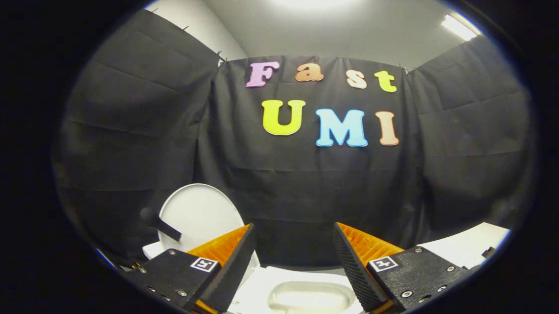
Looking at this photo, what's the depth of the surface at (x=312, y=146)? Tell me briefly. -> 1027 mm from the camera.
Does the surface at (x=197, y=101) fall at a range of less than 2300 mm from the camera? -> yes
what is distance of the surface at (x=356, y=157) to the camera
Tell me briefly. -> Looks like 965 mm.
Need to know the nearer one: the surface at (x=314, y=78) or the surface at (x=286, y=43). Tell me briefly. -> Pretty sure it's the surface at (x=314, y=78).
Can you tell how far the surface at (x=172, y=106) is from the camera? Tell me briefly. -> Around 894 mm.
